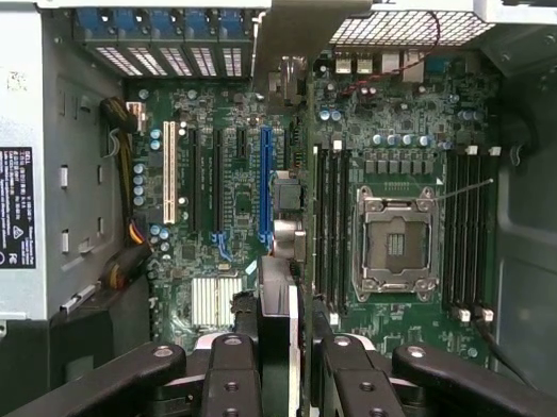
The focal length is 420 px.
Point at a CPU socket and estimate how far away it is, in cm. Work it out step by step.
Pixel: (394, 230)
Edge pixels: (395, 198), (395, 292)
Span in the image = 292 - 198 = 94 px
True span ≈ 8.3 cm
Distance = focal length · true span / span in the image = 420 · 8.3 / 94 = 37.1 cm
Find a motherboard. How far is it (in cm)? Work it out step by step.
Pixel: (396, 190)
Edge pixels: (135, 201), (493, 210)
Span in the image = √((493 - 135)² + (210 - 201)²) = 358 px
True span ≈ 31.5 cm
Distance = focal length · true span / span in the image = 420 · 31.5 / 358 = 37.0 cm
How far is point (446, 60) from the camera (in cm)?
35.4
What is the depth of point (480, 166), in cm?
36.5
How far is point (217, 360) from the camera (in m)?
0.097
